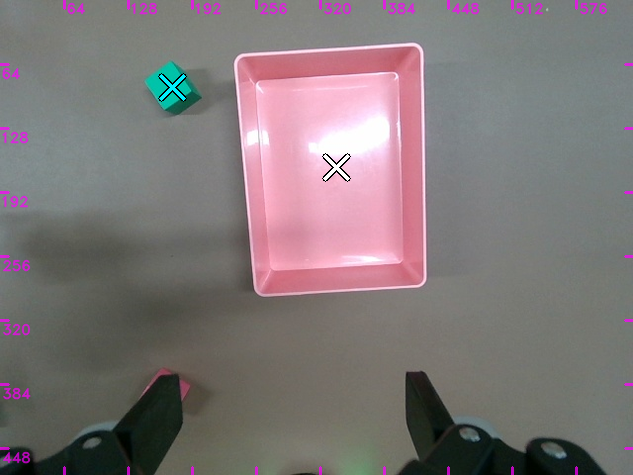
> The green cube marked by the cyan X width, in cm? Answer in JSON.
{"value_cm": 5.6}
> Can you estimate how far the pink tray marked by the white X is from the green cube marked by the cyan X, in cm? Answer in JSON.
{"value_cm": 26.4}
